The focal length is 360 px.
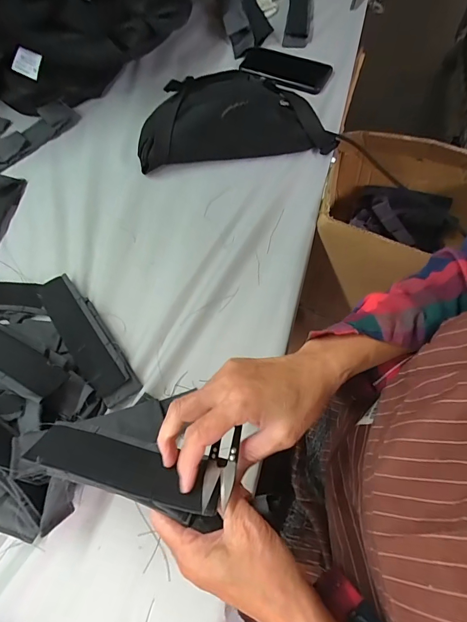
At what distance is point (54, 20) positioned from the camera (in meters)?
0.53

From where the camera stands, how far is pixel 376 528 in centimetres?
23.0

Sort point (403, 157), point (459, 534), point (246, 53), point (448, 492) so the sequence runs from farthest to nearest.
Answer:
point (403, 157) > point (246, 53) > point (448, 492) > point (459, 534)

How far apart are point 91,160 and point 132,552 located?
575 millimetres

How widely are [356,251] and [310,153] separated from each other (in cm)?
18.4

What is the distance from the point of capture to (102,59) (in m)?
0.59

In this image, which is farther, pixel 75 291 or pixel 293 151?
pixel 293 151

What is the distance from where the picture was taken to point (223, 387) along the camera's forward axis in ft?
0.91

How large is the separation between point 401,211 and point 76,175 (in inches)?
32.55

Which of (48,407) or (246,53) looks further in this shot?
(246,53)

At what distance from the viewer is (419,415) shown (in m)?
0.23

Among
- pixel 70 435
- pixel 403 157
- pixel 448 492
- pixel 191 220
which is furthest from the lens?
pixel 403 157

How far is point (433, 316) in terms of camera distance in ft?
1.05

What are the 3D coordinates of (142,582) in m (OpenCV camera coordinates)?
(-0.091, 0.270, 0.359)

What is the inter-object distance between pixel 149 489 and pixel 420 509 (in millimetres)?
188

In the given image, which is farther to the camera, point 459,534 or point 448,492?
point 448,492

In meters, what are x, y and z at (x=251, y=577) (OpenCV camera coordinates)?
(0.011, 0.167, 0.227)

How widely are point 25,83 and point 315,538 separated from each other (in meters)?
0.81

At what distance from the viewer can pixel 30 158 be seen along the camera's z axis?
2.028ft

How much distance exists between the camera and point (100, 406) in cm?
42.1

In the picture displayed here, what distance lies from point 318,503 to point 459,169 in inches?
33.36

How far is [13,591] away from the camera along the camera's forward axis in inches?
14.04

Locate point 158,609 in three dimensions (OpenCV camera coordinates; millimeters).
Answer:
(-72, 287, 347)
